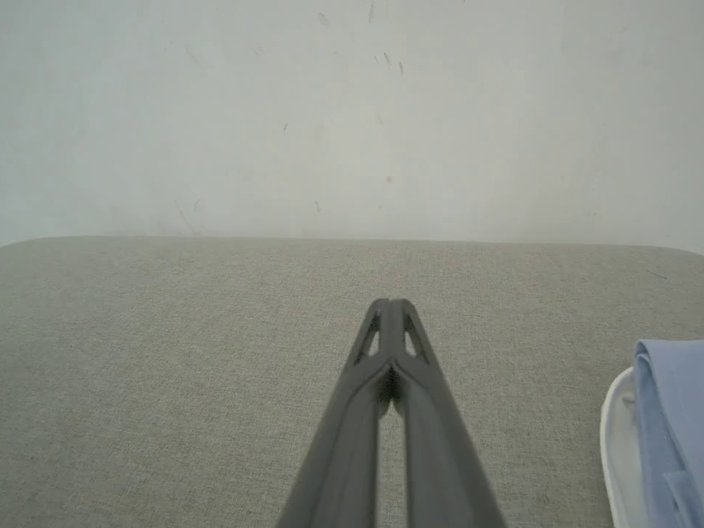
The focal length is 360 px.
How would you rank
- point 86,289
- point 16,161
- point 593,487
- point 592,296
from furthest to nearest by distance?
point 16,161 > point 86,289 > point 592,296 > point 593,487

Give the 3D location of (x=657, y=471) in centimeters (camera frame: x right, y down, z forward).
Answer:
(16.4, 11.2, 17.2)

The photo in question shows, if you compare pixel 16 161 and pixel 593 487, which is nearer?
pixel 593 487

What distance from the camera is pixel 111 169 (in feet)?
2.302

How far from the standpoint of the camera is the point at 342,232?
0.653 metres

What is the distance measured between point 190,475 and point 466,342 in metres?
0.212

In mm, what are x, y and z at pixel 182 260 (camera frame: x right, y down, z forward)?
(-207, -4, 466)

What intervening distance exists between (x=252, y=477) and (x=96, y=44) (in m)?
0.669

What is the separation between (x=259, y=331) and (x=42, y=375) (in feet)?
0.568

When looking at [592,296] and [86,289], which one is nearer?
[592,296]

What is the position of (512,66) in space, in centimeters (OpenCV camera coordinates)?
(20.9, -26.0, 44.8)

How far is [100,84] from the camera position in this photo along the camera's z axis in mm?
610

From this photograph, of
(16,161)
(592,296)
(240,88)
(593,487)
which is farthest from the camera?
(16,161)

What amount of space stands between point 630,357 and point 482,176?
1.145ft

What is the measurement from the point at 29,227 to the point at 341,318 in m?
0.876

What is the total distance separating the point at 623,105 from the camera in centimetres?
43.6

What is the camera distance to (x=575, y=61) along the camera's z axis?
1.395 feet

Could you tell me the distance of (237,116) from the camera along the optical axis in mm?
583

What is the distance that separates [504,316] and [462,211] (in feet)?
0.979

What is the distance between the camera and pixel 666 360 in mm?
185

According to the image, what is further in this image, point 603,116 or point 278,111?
point 278,111

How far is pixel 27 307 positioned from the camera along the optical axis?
1.322ft

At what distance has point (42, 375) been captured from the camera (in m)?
0.311
